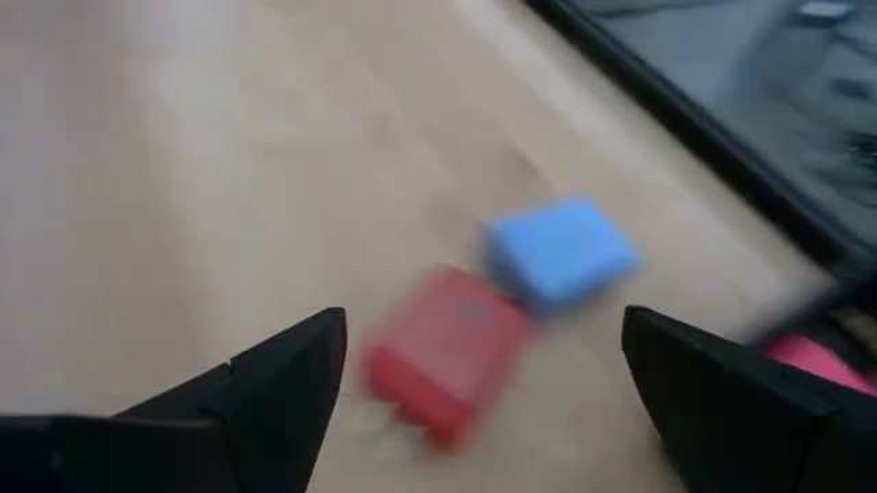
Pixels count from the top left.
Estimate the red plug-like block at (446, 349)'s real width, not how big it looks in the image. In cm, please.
Close to 4.8 cm.
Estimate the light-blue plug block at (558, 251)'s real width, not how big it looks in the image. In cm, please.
Close to 6.0 cm.
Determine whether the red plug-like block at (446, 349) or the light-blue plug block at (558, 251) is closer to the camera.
The red plug-like block is the nearer one.
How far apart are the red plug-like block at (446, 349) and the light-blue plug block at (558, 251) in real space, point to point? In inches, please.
Estimated: 2.7 in.
